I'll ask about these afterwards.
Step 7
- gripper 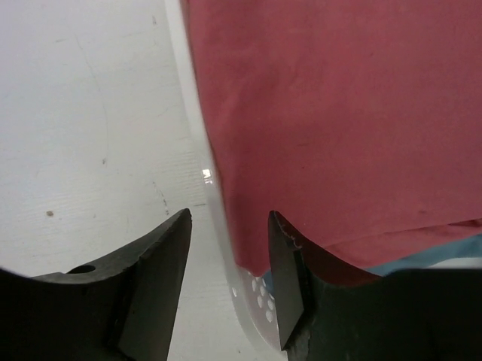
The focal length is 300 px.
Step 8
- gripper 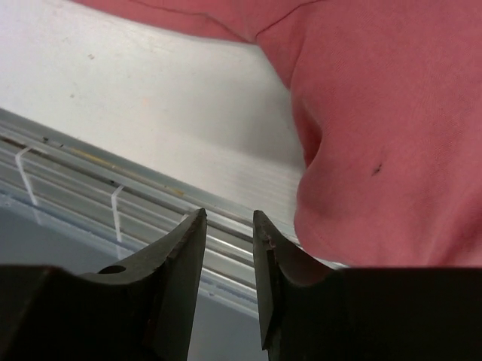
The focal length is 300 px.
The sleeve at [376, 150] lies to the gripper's right.
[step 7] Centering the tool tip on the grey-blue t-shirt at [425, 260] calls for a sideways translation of 13.4 cm right.
